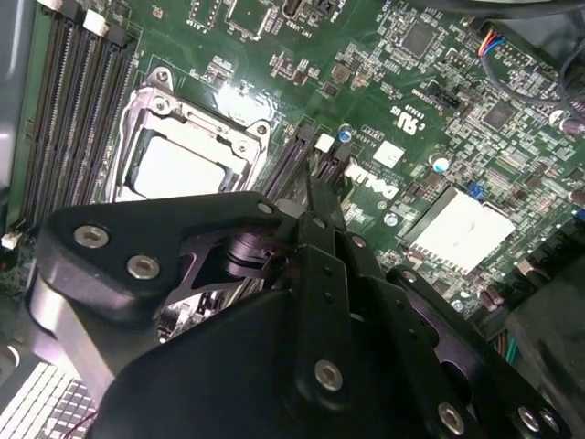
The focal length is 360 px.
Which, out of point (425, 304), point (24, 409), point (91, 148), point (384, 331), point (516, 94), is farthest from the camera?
point (24, 409)

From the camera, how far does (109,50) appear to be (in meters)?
0.166

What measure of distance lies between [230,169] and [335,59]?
78 mm

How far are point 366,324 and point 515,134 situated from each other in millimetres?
154

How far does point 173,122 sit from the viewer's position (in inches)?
7.36

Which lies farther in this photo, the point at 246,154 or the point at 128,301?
the point at 246,154

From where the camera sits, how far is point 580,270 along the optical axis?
19.4 centimetres

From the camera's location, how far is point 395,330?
8.6 cm

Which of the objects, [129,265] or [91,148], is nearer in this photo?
[129,265]

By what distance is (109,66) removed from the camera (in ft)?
0.584

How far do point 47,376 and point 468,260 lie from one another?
0.287 metres

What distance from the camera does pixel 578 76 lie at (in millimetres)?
171

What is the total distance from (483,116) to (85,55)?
0.661ft

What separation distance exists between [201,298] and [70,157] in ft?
0.401

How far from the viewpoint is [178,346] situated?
2.54 inches

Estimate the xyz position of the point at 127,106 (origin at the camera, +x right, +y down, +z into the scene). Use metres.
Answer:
(-0.084, -0.057, 0.185)

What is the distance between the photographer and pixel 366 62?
174 millimetres

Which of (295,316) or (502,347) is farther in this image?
(502,347)

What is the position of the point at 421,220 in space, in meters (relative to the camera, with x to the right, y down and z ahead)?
(0.078, 0.002, 0.216)

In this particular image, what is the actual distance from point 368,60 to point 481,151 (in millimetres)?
79

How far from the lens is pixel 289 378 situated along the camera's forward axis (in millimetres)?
63

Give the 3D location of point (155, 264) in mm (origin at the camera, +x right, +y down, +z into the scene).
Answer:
(-28, 10, 75)

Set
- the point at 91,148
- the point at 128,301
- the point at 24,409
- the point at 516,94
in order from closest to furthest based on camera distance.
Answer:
the point at 128,301 → the point at 516,94 → the point at 91,148 → the point at 24,409
